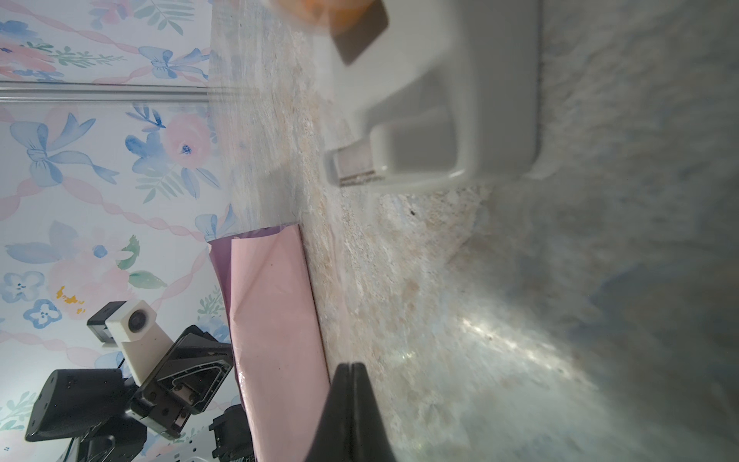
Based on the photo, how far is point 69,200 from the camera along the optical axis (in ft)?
2.100

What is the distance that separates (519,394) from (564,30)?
101mm

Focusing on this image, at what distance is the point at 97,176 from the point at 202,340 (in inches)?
25.62

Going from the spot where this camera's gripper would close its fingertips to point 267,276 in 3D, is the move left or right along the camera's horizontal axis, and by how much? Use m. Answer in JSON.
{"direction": "left", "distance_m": 0.074}

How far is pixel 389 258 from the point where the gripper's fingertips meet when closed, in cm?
6.1

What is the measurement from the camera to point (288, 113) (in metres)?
0.221

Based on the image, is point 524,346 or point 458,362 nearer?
point 524,346

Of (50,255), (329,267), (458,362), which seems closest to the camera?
(458,362)

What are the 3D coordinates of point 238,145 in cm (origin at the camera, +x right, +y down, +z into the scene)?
(-19.5, -14.0, 45.4)

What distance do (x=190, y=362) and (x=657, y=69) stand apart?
363 millimetres

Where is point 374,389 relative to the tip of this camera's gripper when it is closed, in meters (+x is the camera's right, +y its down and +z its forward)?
(0.018, 0.054, 0.089)

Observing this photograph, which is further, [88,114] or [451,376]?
[88,114]

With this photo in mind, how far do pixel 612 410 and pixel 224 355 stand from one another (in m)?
0.306

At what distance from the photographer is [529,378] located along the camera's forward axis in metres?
0.085

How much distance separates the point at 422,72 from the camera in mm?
62

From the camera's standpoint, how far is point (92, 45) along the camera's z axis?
1.668ft

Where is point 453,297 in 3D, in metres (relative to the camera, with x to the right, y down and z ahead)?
(0.042, 0.026, 0.106)

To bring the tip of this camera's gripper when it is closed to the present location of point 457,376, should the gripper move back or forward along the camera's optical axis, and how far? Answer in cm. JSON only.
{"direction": "forward", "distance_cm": 1.9}

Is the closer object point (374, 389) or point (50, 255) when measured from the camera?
point (374, 389)

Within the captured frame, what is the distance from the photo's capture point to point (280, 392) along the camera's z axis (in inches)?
9.56

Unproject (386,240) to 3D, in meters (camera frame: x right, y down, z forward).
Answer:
(0.019, 0.005, 0.138)

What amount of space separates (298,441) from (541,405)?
24.2cm

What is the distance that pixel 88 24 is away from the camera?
0.457m

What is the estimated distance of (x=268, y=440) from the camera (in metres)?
0.238

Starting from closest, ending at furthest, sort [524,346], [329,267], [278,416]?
[524,346], [329,267], [278,416]

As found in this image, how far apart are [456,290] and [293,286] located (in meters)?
0.175

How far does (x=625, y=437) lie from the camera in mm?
66
